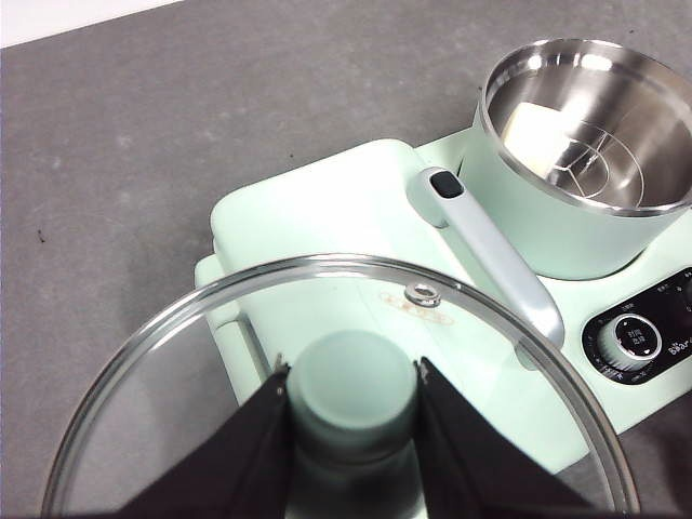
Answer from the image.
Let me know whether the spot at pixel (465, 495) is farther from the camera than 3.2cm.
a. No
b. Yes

b. Yes

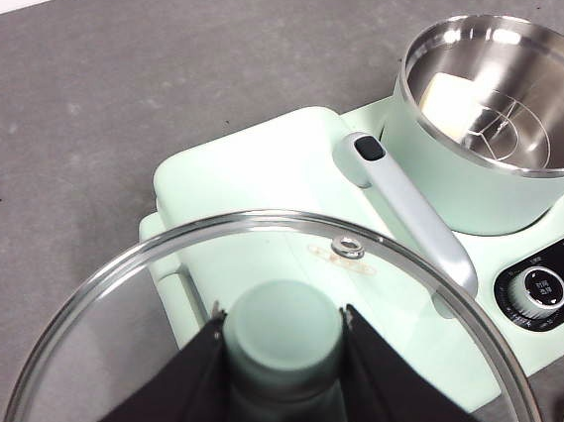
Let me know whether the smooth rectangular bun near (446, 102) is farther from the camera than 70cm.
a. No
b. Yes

a. No

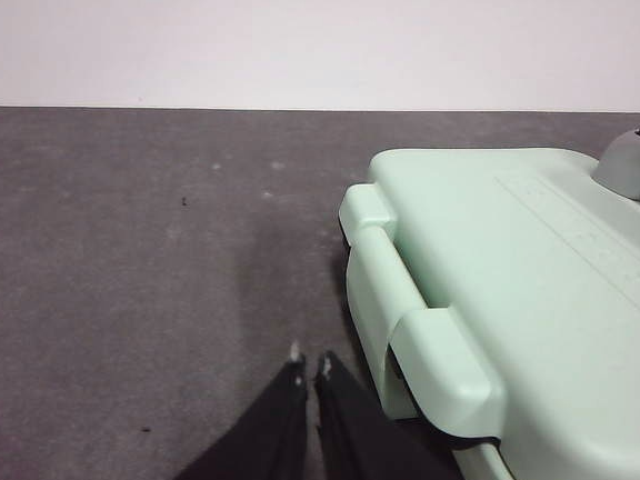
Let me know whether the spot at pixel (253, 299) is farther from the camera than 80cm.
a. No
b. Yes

a. No

